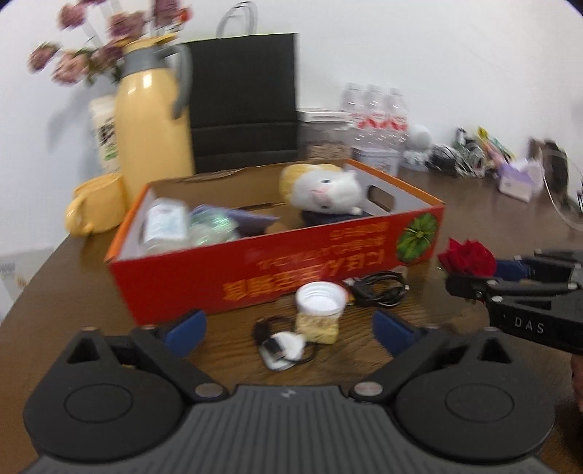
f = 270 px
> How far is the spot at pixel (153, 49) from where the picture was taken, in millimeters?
319
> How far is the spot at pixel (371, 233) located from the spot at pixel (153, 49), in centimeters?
43.7
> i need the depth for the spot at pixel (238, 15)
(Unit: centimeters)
47.8
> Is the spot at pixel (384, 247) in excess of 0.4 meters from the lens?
No
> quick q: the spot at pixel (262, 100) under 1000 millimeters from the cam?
Yes
